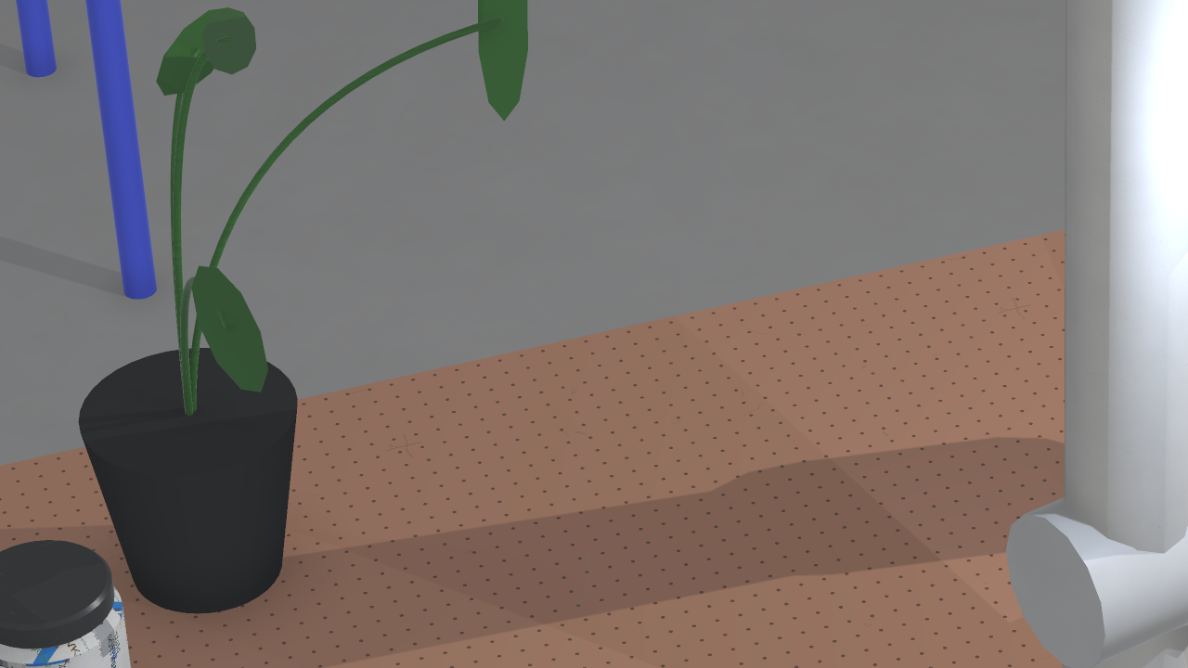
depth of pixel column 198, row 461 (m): 2.3
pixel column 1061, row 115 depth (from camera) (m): 3.9
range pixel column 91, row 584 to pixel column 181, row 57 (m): 0.3
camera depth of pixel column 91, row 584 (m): 2.2
